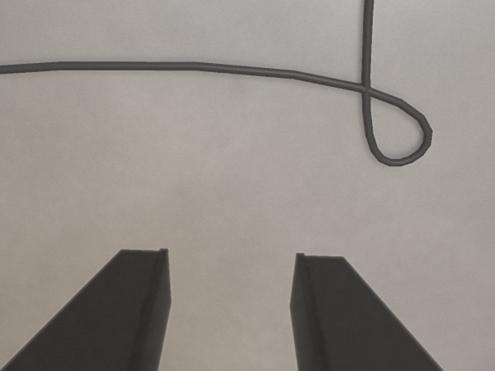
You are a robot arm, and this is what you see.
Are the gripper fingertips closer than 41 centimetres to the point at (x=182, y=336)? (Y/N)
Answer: Y.
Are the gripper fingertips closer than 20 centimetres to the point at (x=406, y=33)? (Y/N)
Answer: Y.
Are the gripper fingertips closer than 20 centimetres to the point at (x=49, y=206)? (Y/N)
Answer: Y.
